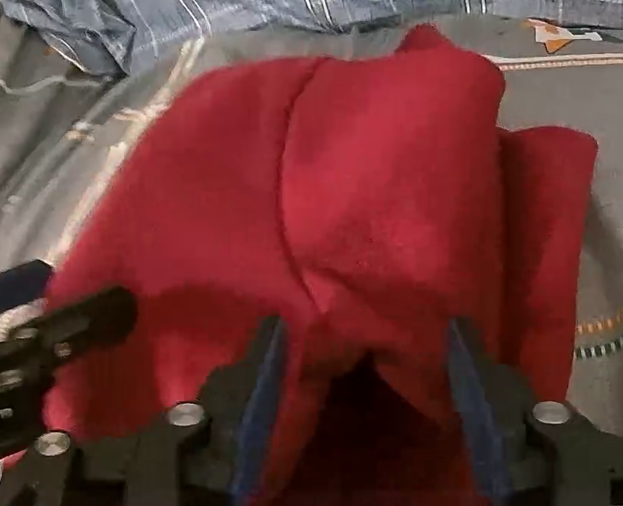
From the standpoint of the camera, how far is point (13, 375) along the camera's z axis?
0.12 meters

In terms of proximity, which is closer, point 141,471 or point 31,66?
point 141,471

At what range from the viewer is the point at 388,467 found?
0.12m

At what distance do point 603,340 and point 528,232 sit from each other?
0.05 meters

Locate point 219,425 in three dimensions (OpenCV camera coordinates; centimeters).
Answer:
(-1.7, 3.2, 8.0)

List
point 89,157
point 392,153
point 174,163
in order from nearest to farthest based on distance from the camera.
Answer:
point 392,153 < point 174,163 < point 89,157

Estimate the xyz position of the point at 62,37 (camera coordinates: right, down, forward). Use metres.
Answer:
(-0.317, -0.252, 0.463)

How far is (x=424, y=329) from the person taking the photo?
117 millimetres

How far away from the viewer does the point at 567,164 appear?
0.16 meters

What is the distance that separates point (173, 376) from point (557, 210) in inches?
5.66

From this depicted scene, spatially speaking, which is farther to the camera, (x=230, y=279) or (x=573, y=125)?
(x=573, y=125)

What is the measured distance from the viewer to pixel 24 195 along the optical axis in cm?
36.1

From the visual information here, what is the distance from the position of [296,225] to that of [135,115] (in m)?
0.30

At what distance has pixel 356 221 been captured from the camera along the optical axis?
0.14 m

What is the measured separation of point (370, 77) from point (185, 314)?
119mm

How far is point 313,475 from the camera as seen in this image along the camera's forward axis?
0.419 ft

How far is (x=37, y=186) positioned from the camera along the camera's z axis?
0.36m

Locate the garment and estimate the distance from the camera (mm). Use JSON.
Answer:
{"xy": [352, 202], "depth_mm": 145}
